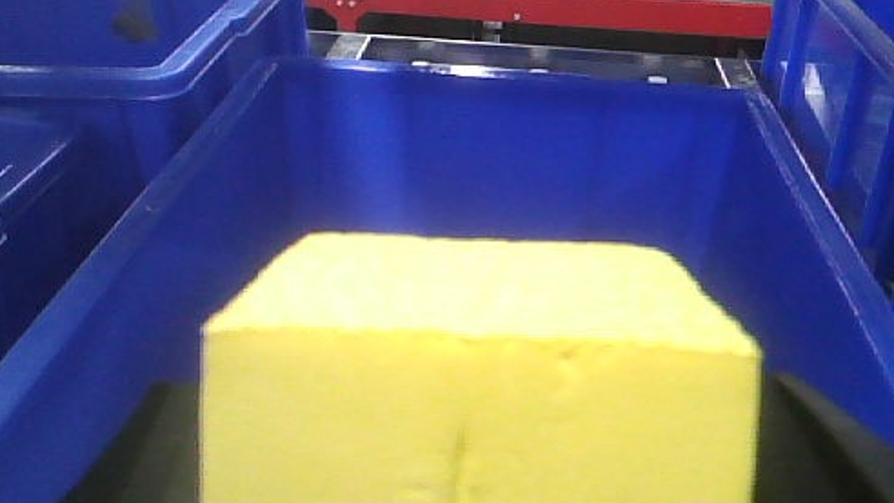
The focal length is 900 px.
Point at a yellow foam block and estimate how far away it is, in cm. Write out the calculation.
Location: (476, 447)
Opposite edges: (202, 447), (754, 447)
Span in pixels = 754 − 202 = 552 px
Physical span ≈ 5.2 cm
Distance from the camera = focal length × physical span ÷ span in pixels = 900 × 5.2 ÷ 552 = 8.5 cm
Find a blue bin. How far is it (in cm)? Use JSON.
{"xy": [695, 171], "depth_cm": 64.7}
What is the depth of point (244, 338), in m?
0.082
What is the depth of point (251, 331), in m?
0.082
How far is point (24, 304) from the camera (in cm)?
47.2
